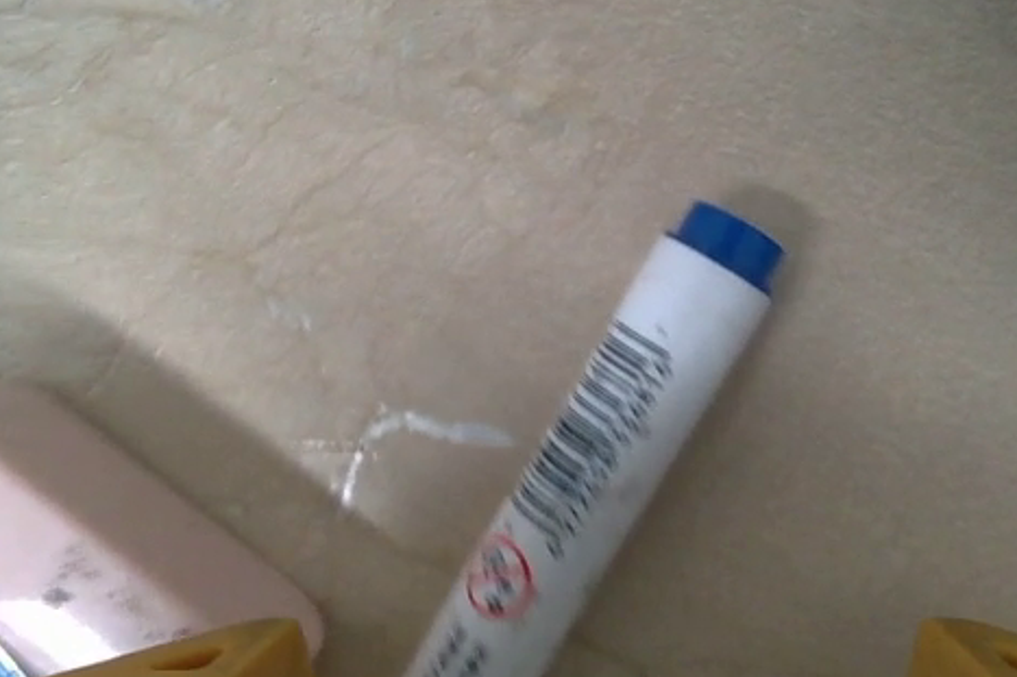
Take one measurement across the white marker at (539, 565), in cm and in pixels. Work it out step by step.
Physical span ≈ 1.4 cm
Endpoints: (486, 534), (589, 595)
Span in pixels = sqrt((589 - 486)^2 + (595 - 534)^2) = 120 px
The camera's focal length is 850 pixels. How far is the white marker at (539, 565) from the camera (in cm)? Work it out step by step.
Distance = focal length * physical span / span in pixels = 850 * 1.4 / 120 = 9.9 cm
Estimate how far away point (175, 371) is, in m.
0.108
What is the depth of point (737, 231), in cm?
9.1
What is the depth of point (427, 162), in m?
0.102
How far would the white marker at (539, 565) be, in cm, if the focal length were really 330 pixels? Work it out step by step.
Distance = focal length * physical span / span in pixels = 330 * 1.4 / 120 = 3.8 cm
